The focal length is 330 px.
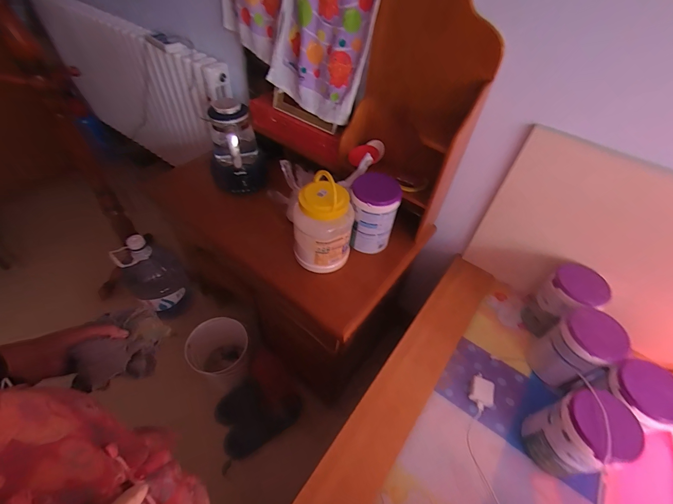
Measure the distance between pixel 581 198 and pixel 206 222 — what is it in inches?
53.44

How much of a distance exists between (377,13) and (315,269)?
0.648m

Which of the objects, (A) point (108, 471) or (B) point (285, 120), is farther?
(B) point (285, 120)

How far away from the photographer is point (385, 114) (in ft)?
3.094

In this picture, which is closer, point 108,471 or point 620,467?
point 108,471

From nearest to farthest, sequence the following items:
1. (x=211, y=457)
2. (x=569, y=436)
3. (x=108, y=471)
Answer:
(x=108, y=471) < (x=569, y=436) < (x=211, y=457)

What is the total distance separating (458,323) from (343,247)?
422 millimetres

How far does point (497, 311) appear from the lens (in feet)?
3.202

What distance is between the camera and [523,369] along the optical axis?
33.75 inches

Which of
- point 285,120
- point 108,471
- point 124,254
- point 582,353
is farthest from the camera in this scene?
point 124,254

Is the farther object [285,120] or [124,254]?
[124,254]

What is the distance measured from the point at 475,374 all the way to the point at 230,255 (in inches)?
30.98

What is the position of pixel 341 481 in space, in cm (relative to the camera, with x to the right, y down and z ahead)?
(1.1, 47.0, 66.8)

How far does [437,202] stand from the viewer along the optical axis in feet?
3.000

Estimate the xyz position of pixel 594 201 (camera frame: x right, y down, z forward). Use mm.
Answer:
(702, -138, 886)

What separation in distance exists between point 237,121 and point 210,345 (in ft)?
3.067

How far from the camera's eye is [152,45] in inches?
55.82

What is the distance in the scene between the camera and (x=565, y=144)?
0.818m

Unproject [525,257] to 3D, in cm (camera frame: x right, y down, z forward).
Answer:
(58.3, 1.8, 100.6)

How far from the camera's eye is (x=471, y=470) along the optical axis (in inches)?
27.53

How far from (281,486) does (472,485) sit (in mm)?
758

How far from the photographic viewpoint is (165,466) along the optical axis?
1.028ft

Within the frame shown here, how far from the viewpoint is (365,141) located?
102.7cm
